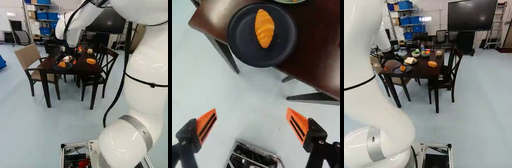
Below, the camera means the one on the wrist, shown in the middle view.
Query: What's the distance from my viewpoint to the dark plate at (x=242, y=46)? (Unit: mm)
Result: About 334 mm
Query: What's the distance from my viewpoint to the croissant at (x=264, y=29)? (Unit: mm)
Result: About 290 mm
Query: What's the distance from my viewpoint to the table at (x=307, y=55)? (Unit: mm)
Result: About 331 mm
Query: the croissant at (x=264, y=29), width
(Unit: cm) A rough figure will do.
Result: About 7 cm
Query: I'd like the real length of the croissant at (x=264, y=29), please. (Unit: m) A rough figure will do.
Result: About 0.13 m
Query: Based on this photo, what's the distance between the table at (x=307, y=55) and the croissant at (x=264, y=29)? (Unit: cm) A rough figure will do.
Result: About 18 cm
